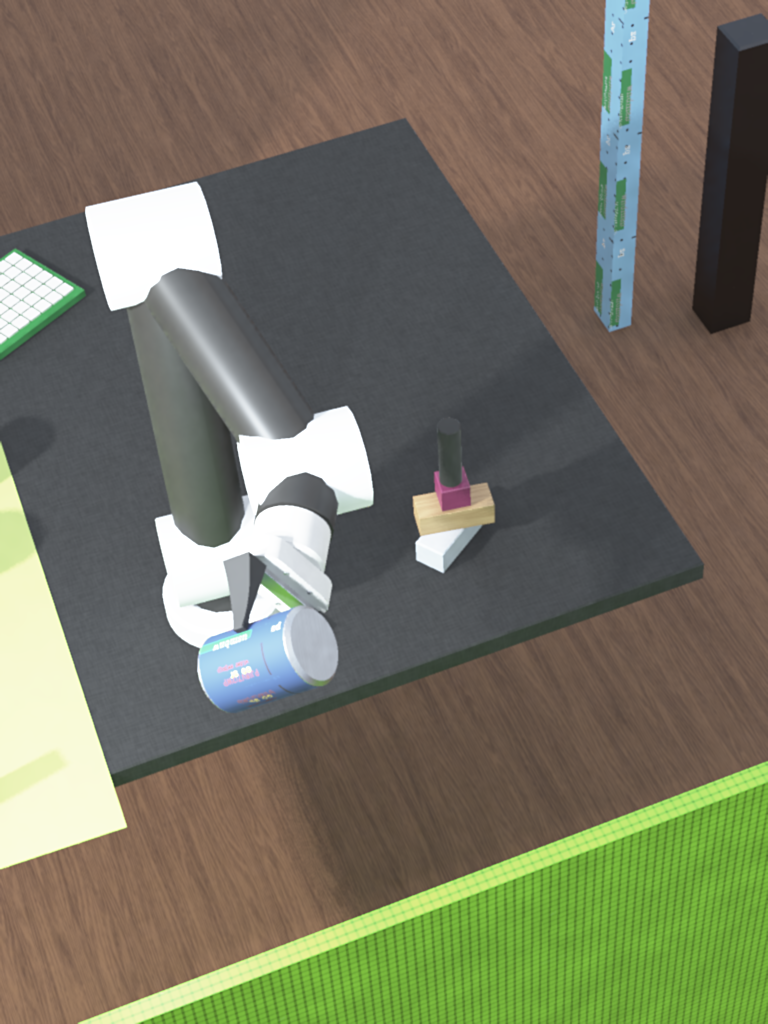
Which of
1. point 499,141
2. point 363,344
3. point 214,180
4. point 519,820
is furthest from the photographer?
point 499,141

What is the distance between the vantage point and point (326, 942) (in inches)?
71.21

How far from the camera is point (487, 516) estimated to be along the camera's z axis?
2.230 m

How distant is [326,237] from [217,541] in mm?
654

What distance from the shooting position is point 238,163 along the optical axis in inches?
160.66

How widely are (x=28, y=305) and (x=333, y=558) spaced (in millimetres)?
570

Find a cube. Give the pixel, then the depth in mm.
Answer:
(453,494), 2195 mm

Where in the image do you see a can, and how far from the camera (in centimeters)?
[268,660], 176.7 centimeters

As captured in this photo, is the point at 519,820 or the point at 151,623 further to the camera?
the point at 519,820

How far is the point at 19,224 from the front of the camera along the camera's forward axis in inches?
157.10

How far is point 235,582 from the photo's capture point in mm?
1816

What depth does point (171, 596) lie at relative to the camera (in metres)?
2.191

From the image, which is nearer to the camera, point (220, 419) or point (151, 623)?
point (220, 419)

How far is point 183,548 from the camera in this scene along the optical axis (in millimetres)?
2101

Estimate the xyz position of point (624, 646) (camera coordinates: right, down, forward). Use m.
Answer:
(0.386, 0.216, 3.232)

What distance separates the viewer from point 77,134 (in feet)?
13.678

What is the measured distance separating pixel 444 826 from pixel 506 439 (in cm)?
86.7

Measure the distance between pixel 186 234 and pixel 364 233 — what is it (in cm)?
75.3

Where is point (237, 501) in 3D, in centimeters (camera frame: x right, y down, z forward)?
(-15.3, -1.1, 209.6)
